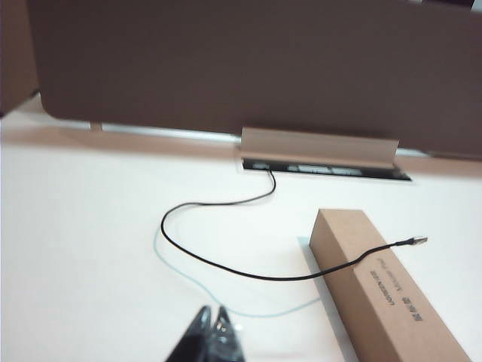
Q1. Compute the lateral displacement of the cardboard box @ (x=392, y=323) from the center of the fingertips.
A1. 14.1 cm right

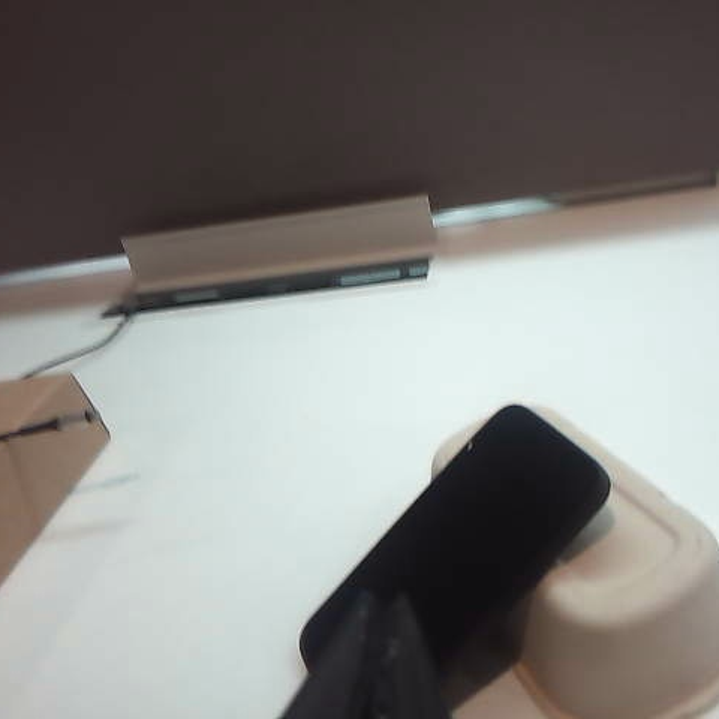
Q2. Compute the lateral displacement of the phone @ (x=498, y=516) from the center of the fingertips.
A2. 2.8 cm right

